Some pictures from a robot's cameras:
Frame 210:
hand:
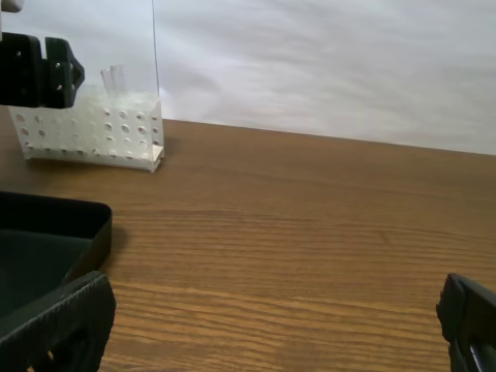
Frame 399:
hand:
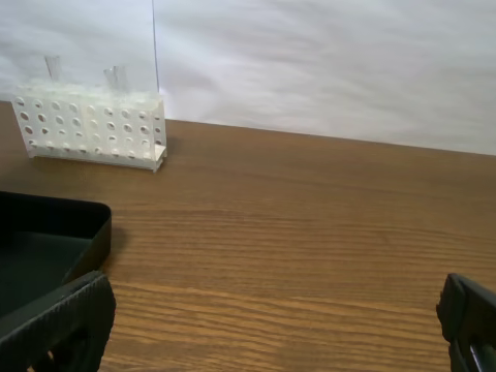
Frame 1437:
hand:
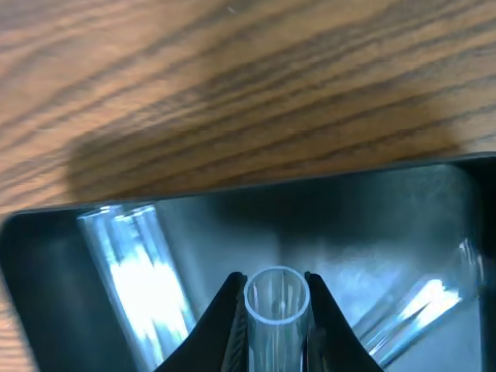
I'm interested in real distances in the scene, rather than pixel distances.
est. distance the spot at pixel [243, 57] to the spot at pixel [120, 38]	55 mm
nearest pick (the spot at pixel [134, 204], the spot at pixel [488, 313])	The spot at pixel [488, 313]
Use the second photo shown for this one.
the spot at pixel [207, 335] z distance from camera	274 mm
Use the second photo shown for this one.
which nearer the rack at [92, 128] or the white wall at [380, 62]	The rack
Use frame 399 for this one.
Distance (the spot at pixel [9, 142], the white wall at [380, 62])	589 mm
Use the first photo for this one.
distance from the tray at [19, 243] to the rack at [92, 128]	171 mm
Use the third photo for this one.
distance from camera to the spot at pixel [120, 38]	148 mm
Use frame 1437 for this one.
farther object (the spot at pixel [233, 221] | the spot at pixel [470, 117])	The spot at pixel [233, 221]
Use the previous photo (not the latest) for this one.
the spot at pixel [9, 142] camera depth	523 mm
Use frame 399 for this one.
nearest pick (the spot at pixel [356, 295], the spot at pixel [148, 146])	The spot at pixel [356, 295]
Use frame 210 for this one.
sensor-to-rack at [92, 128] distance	456 mm
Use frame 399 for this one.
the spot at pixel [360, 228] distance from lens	402 mm
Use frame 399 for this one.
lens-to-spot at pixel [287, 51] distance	559 mm
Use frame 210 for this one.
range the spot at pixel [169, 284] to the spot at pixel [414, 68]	514 mm
